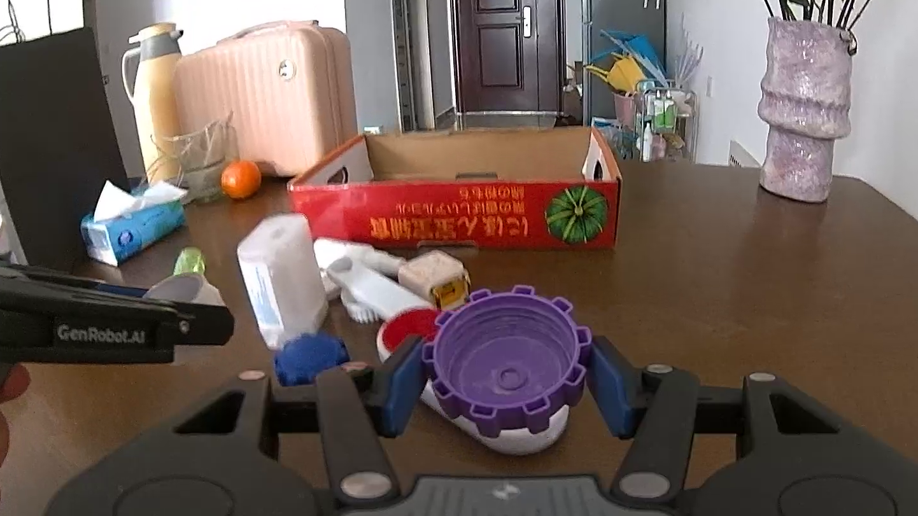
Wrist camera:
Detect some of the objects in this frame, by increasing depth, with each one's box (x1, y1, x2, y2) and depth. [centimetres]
1. white plastic bottle: [237, 214, 328, 351]; 30.5 cm
2. white brush: [327, 258, 434, 320]; 34.6 cm
3. red cardboard box: [288, 127, 621, 249]; 42.7 cm
4. blue tissue pack: [81, 200, 185, 266]; 43.7 cm
5. pink ceramic vase: [758, 18, 852, 203]; 50.1 cm
6. orange fruit: [221, 160, 262, 200]; 61.9 cm
7. pink suitcase: [174, 22, 357, 177]; 62.7 cm

